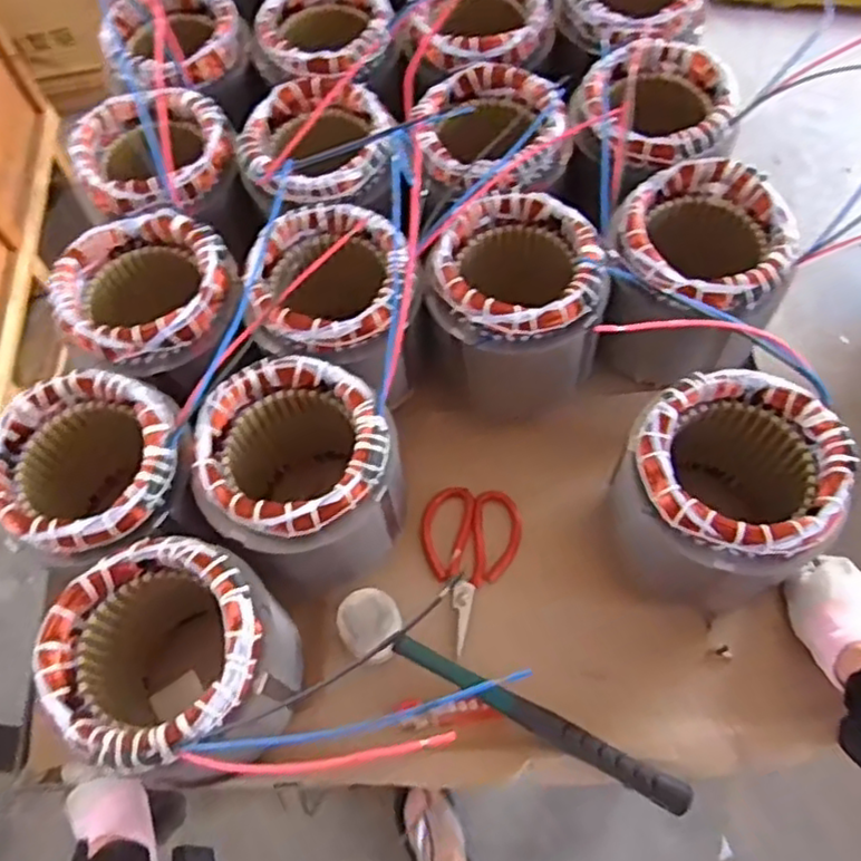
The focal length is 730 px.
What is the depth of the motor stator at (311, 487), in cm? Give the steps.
Endpoints: (300, 355), (301, 589)
True span ≈ 18.8 cm
Span in the image = sqrt((301 - 300)^2 + (589 - 355)^2) = 234 px
Depth = focal length * true span / span in the image = 730 * 18.8 / 234 = 58.6 cm
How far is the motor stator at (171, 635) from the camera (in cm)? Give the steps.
Endpoints: (31, 664), (303, 664)
True span ≈ 19.7 cm
Span in the image = 303 - 31 = 272 px
Depth = focal length * true span / span in the image = 730 * 19.7 / 272 = 52.9 cm
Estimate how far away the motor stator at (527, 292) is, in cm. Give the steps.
Endpoints: (516, 193), (516, 419)
True span ≈ 20.6 cm
Span in the image = 419 - 193 = 226 px
Depth = focal length * true span / span in the image = 730 * 20.6 / 226 = 66.5 cm
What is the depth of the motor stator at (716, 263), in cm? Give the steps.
Endpoints: (689, 160), (689, 375)
True span ≈ 19.8 cm
Span in the image = 375 - 160 = 215 px
Depth = focal length * true span / span in the image = 730 * 19.8 / 215 = 67.2 cm
